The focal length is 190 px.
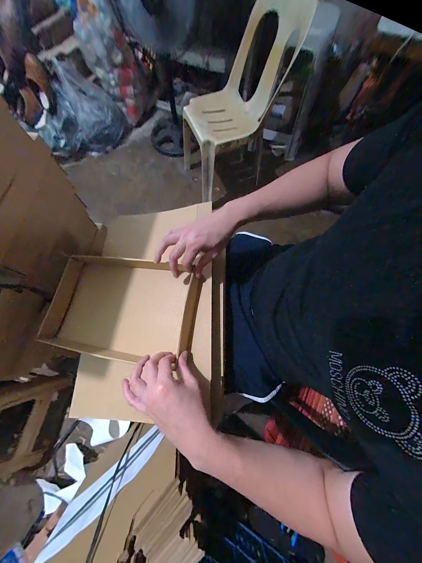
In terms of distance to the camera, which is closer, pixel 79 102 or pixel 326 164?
pixel 326 164

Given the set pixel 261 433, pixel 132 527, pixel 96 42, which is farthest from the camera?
pixel 96 42

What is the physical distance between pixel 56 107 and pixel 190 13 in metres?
0.907

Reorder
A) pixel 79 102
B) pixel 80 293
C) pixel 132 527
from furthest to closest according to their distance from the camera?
pixel 79 102
pixel 80 293
pixel 132 527

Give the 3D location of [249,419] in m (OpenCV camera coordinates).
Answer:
(0.172, 0.625, 0.850)

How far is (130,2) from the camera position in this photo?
2.866ft

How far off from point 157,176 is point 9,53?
867 mm

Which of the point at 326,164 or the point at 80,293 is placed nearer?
the point at 326,164

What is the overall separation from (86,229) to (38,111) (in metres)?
1.059

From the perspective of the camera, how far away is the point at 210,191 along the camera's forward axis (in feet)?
3.827

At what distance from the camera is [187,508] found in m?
0.321

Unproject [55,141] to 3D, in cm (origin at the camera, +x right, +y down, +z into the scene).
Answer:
(-98.7, -88.3, 119.1)

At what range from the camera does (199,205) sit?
0.499m

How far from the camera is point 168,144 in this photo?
4.430 ft

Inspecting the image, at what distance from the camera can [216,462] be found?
262 mm

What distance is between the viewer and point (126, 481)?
460 mm

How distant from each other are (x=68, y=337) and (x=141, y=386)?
313 mm

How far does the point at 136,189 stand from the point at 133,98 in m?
0.598

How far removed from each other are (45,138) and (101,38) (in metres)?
0.637

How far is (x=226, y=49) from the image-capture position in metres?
1.052

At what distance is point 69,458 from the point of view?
81.5 cm

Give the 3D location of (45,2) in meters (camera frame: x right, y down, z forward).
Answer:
(-0.857, -1.445, 0.976)

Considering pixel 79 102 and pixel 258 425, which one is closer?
pixel 258 425
